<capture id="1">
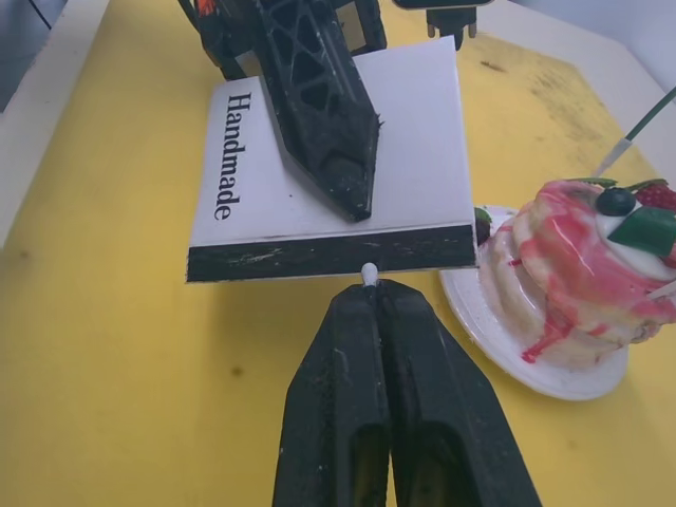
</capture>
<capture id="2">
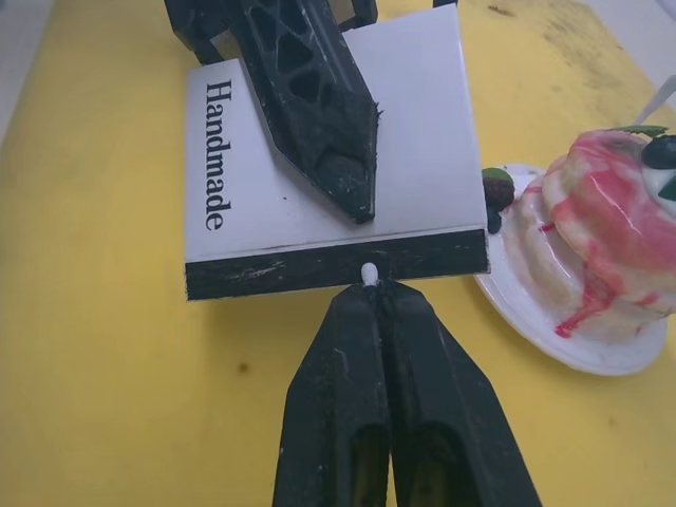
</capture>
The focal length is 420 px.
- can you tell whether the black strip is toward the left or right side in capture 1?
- right
